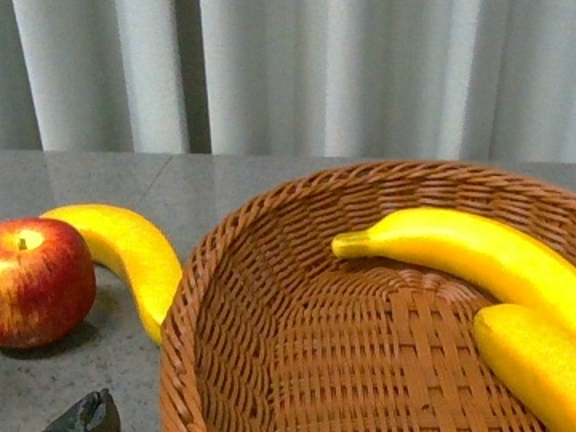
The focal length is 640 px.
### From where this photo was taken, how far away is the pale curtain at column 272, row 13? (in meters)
0.616 meters

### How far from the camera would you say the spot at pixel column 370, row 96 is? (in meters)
0.635 meters

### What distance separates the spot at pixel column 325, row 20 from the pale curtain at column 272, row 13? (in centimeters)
5.2 centimeters

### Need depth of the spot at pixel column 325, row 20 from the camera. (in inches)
23.8 inches

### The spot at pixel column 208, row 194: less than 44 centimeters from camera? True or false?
False

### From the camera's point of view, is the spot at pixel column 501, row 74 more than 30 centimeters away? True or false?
True

